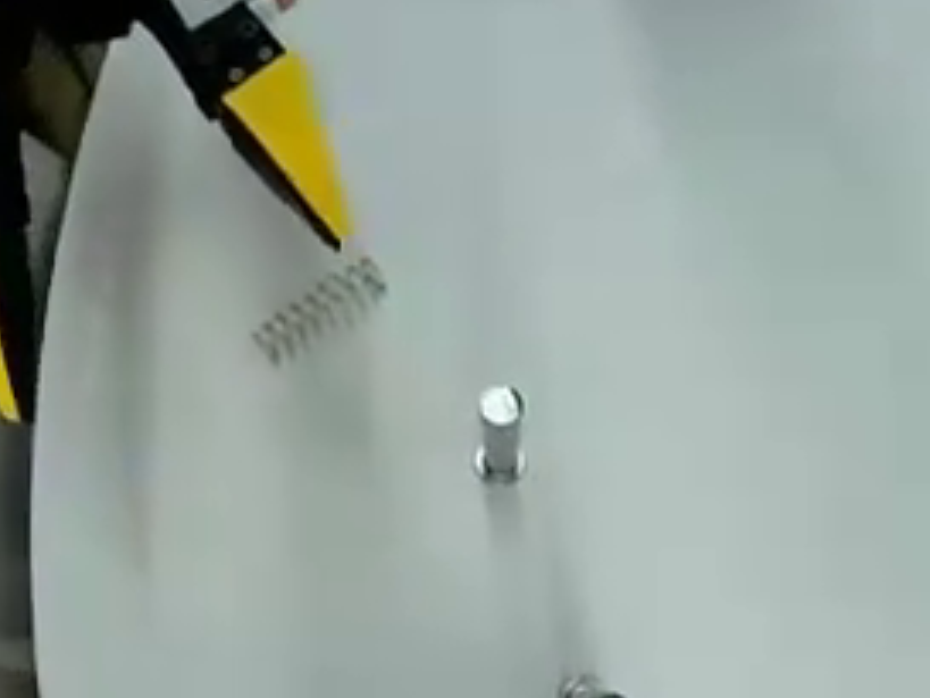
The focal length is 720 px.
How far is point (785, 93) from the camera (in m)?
0.317
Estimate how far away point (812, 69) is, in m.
0.325
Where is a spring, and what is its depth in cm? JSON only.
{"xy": [355, 284], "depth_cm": 26.7}
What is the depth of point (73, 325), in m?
0.255
